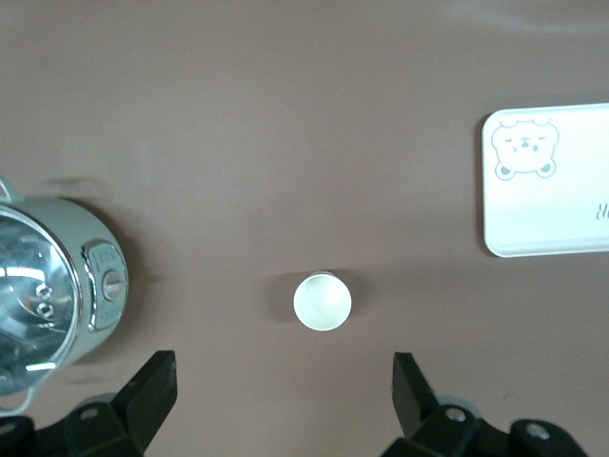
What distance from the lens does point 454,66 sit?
0.55 m

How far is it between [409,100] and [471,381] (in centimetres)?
45.3

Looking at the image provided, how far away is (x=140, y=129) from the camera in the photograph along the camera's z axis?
1.822 ft

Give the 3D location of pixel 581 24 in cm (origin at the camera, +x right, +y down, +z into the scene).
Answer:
(40.7, -30.9, 54.5)

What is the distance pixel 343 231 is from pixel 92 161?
399mm

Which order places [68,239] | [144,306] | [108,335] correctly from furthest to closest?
1. [144,306]
2. [108,335]
3. [68,239]

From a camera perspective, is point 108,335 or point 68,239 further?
point 108,335

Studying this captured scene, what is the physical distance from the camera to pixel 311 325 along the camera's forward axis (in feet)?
1.66

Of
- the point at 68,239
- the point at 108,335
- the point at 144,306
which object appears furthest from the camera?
the point at 144,306

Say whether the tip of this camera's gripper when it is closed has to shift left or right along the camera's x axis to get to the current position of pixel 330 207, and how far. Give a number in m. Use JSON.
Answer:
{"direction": "right", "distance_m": 0.046}

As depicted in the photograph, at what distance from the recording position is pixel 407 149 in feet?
1.83

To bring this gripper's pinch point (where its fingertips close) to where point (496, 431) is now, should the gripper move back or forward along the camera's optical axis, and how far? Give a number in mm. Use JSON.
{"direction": "back", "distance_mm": 59}

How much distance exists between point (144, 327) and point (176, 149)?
0.28m

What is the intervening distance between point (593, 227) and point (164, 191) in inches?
26.23

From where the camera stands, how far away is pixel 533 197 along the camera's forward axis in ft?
1.85

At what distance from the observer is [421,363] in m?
0.59

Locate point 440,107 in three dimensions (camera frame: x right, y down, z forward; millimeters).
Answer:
(200, -189, 554)

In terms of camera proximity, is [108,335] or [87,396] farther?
[87,396]

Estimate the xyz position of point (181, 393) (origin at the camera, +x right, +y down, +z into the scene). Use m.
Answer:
(-0.204, 0.259, 0.591)

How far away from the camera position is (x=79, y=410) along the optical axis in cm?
10.5

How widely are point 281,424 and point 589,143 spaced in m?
0.65

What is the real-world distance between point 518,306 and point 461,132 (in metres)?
0.29

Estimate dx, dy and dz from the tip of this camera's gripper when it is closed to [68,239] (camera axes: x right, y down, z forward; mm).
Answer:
(-287, -54, 292)

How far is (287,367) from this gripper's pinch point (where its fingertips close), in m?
0.45

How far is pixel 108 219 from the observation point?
56.7 centimetres

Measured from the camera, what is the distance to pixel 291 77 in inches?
21.65
